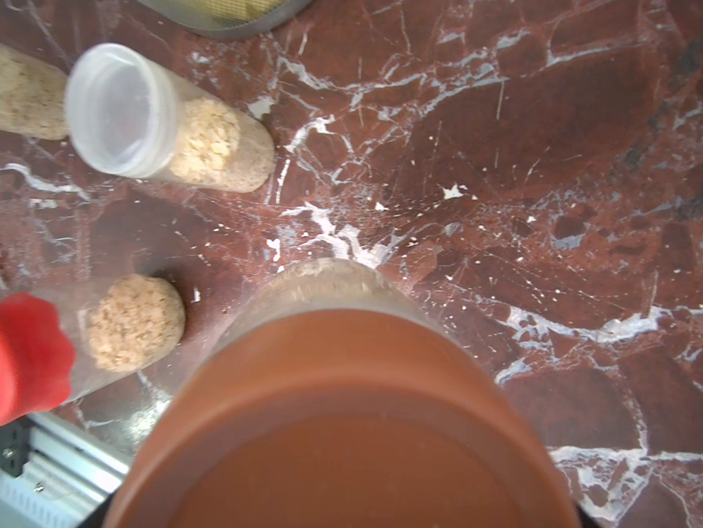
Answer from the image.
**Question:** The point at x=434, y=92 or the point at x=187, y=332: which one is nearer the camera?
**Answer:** The point at x=434, y=92.

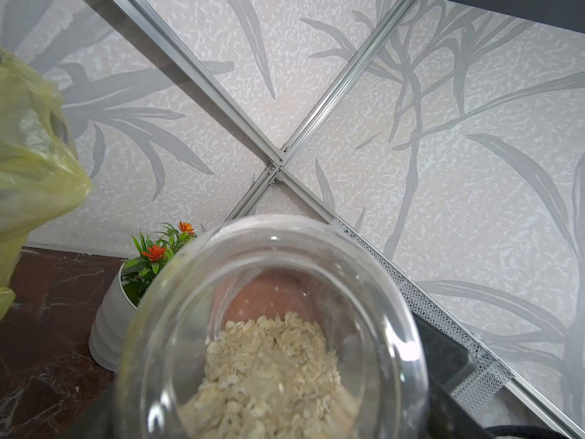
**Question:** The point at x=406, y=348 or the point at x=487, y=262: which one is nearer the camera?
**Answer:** The point at x=406, y=348.

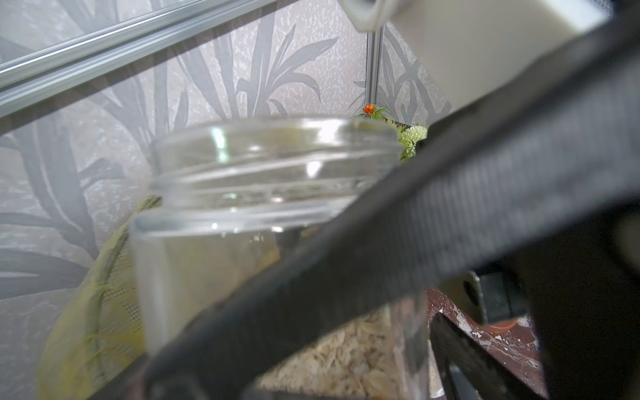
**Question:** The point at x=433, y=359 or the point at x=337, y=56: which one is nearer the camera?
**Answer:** The point at x=433, y=359.

